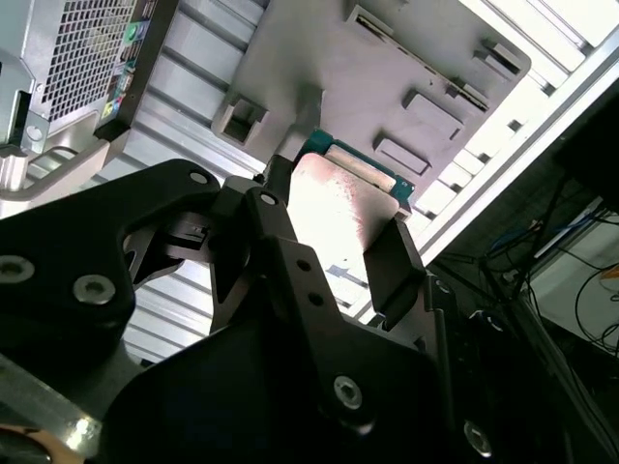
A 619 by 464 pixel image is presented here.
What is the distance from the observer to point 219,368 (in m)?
0.067

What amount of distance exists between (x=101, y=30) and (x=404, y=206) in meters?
0.229

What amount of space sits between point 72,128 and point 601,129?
1.374 m

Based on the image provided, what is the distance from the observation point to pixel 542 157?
1233 mm

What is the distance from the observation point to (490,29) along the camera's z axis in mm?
313

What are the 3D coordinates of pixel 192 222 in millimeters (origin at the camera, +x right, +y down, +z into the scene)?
(-31, -2, 104)

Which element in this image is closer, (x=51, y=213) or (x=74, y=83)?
(x=51, y=213)

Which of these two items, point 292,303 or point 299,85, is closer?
point 292,303

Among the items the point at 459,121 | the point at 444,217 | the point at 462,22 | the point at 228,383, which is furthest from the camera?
the point at 444,217

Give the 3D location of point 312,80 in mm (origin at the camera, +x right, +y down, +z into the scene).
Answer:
(4, -132, 341)

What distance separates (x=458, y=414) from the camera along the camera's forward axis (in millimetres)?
72

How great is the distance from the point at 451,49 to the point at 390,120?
7.6cm

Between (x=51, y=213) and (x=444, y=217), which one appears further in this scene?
(x=444, y=217)

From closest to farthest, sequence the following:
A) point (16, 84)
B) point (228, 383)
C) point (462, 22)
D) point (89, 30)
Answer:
point (228, 383), point (16, 84), point (89, 30), point (462, 22)

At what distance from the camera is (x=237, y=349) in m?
0.072

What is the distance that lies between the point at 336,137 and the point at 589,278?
4.532ft

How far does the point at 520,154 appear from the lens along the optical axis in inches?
14.85

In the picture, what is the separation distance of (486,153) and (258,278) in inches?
13.90

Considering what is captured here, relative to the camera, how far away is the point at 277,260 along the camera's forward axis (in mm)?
86

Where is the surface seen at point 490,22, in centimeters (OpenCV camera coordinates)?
(15.1, -17.1, 31.3)

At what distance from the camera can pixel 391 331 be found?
12.4 centimetres

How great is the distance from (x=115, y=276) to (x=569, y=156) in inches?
56.66

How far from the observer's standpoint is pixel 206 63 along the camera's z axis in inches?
13.47
